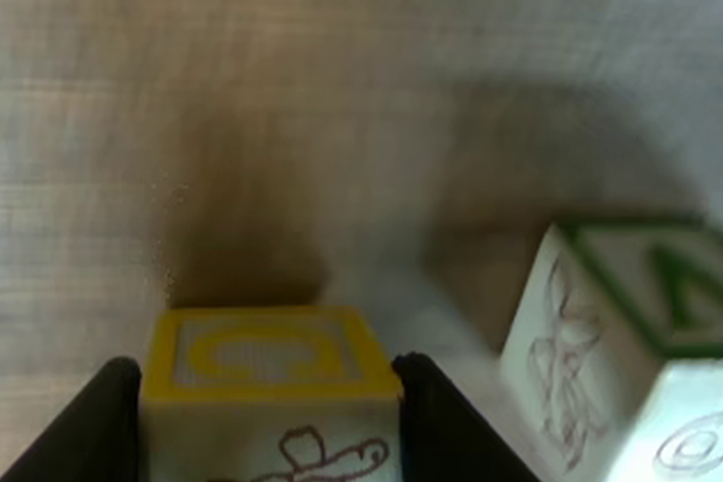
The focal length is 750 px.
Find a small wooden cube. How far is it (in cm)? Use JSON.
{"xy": [271, 393], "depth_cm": 8.1}
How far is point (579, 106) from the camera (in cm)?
10.3
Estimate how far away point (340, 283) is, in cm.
11.2
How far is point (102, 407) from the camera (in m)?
0.078
